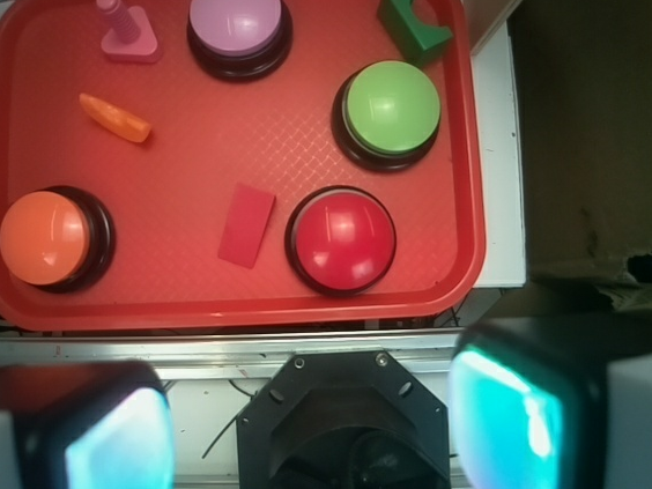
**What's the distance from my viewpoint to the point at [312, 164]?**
31.2 centimetres.

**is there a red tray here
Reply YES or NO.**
YES.

